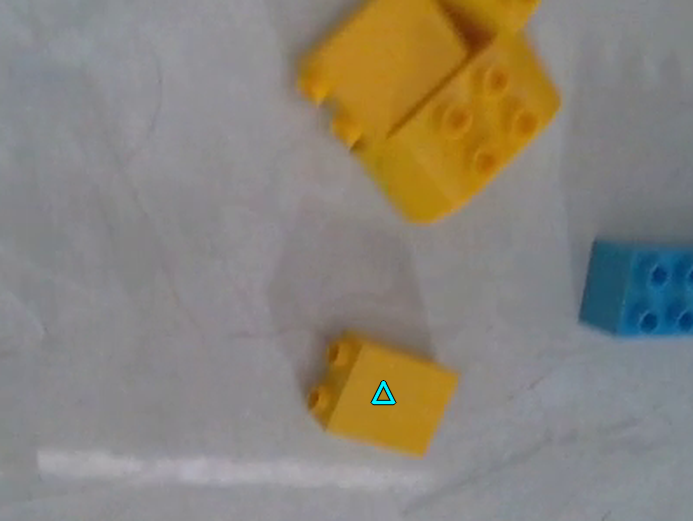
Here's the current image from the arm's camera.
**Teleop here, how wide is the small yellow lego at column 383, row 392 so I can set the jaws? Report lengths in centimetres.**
4.2 centimeters.

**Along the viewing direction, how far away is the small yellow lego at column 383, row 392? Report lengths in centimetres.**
22.0 centimeters.

